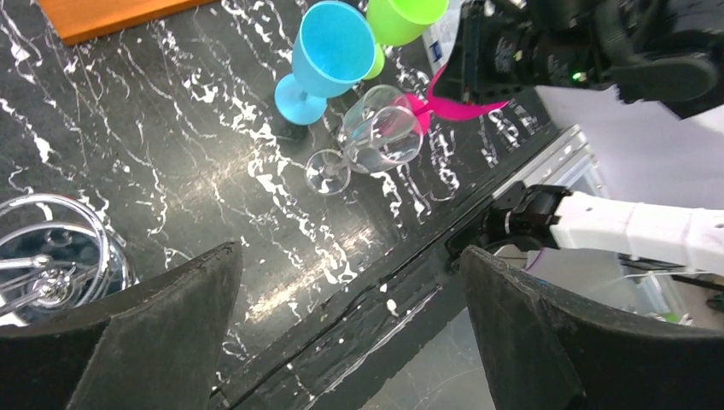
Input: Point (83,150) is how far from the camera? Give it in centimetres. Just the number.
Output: 42.5
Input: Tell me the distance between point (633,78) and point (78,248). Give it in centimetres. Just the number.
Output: 54.7
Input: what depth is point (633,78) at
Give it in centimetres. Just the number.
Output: 24.6
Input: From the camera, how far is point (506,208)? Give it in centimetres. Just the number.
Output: 57.0
